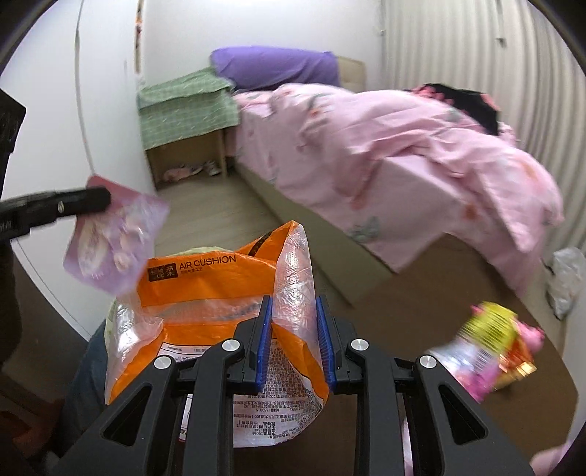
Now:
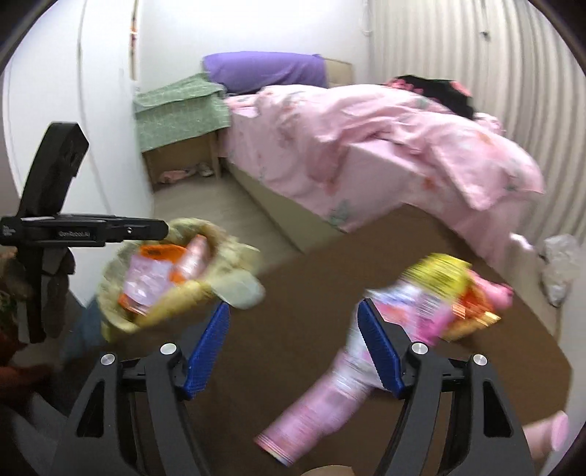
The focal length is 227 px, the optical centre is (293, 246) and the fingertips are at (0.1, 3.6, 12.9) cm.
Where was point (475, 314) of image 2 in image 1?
[516, 365]
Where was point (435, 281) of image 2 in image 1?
[488, 335]
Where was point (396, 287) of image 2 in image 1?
[455, 344]
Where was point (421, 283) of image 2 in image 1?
[475, 338]
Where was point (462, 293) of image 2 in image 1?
[509, 347]
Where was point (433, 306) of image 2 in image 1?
[484, 361]
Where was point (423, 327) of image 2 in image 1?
[475, 384]
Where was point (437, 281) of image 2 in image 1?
[489, 335]
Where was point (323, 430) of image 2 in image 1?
out of view
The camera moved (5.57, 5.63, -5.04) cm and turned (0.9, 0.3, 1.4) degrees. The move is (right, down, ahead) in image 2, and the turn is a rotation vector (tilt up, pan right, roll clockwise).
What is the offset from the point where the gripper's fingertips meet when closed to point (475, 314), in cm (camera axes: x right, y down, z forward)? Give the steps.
Same point in image 1: (516, 365)
Lens distortion: too large to triangulate
Estimated depth ≈ 18.0 cm
Right of the camera ≈ 19.9 cm
Down from the camera ≈ 7.5 cm
Offset = (right, down, depth) − fingertips = (19.9, 7.5, 18.0) − (0.1, 3.6, 12.9) = (19.8, 3.9, 5.1) cm
If I closed now, would that point be between the fingertips? no
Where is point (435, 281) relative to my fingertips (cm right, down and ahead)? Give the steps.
Same point in image 1: (488, 335)
Lens distortion: too large to triangulate
Estimated depth ≈ 21.2 cm
Right of the camera ≈ 15.6 cm
Down from the camera ≈ 3.8 cm
Offset = (right, down, depth) − fingertips = (15.6, 3.8, 21.2) − (0.1, 3.6, 12.9) = (15.5, 0.2, 8.3) cm
If I closed now, would that point be between the fingertips? no
